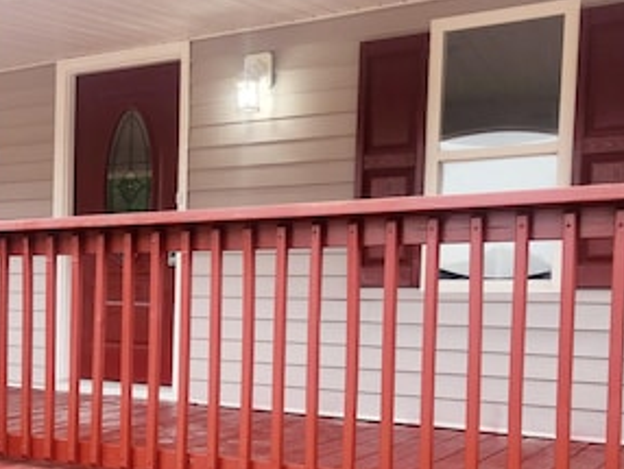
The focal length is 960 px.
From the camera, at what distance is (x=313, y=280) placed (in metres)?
2.79

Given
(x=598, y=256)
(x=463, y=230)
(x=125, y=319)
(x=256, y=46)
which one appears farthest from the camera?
(x=256, y=46)

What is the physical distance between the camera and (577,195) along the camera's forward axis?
2462mm

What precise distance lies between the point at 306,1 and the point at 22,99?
2130 mm

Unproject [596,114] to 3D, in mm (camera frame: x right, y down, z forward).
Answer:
(1170, -486, 4270)

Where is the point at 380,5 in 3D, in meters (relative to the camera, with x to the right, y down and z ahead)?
(0.31, -1.07, 4.75)

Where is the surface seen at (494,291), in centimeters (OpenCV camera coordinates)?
(81, 26, 448)

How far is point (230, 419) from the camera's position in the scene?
4463 mm

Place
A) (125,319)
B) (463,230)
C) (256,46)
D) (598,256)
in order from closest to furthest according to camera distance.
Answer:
(463,230) → (125,319) → (598,256) → (256,46)

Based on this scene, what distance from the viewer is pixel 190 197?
5.24m

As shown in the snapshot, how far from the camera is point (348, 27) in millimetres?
4858

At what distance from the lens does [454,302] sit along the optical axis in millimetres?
4580

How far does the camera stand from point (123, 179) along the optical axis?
556 cm

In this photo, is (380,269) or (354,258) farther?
(380,269)

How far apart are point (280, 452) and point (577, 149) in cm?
212

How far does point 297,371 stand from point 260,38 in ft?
5.66

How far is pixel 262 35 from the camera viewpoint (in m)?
5.09

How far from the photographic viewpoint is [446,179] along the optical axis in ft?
14.9

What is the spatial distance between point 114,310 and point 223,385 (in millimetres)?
911

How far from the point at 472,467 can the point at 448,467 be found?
90 cm

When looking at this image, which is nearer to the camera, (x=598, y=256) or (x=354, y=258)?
(x=354, y=258)

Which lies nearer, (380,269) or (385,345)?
(385,345)

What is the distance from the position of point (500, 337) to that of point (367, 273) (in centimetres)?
69
